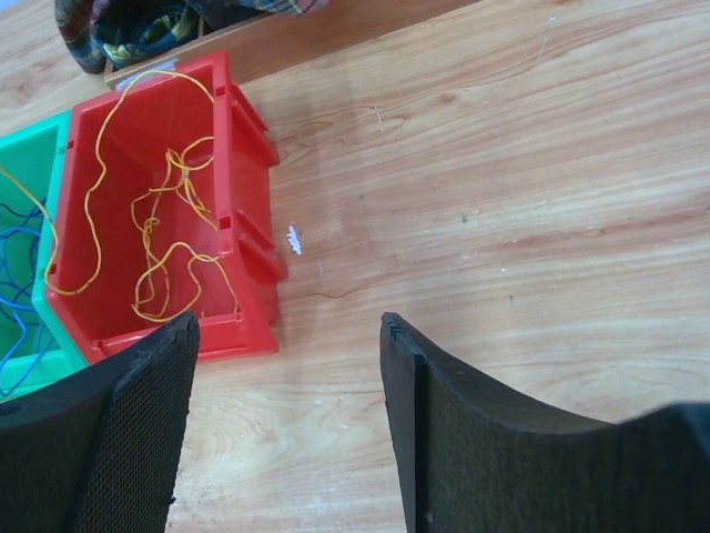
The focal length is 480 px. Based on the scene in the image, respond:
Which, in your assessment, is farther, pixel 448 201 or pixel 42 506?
pixel 448 201

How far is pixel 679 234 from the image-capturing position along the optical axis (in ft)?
0.832

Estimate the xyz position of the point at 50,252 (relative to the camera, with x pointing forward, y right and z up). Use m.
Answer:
(0.265, -0.180, 0.008)

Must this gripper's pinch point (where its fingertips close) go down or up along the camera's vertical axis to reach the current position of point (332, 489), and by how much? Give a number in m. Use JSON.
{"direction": "down", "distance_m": 0.100}

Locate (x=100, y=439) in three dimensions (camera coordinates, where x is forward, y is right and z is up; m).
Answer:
(0.073, -0.041, -0.028)

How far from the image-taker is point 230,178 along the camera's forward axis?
0.248 m

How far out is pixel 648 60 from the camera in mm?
291

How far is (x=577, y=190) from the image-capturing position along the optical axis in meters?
0.276

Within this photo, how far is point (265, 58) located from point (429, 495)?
346 millimetres

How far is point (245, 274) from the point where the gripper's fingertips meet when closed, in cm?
9.9

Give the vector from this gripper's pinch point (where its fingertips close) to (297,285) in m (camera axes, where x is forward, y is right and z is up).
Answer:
(0.155, -0.017, 0.006)

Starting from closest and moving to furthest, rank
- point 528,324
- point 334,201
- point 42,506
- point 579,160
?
point 42,506, point 528,324, point 579,160, point 334,201

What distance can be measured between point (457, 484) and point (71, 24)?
44.4 centimetres

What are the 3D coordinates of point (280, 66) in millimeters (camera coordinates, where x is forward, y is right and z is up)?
(369, -59, 157)

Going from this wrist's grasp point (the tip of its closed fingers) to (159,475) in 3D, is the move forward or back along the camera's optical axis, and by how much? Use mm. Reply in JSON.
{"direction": "back", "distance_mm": 44}

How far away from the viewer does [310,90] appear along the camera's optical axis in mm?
357

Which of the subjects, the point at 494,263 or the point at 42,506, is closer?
the point at 42,506

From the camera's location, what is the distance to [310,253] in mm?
308

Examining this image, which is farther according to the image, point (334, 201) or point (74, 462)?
point (334, 201)

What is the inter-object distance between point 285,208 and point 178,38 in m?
0.157

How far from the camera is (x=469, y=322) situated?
0.873 feet

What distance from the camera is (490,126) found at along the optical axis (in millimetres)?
304

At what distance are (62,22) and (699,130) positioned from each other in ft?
1.456

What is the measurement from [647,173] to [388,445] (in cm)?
20.0

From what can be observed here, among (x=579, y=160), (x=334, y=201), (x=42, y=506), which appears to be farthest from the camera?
(x=334, y=201)

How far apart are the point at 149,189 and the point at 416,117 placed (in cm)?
20.8

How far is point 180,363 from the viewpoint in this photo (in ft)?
0.397
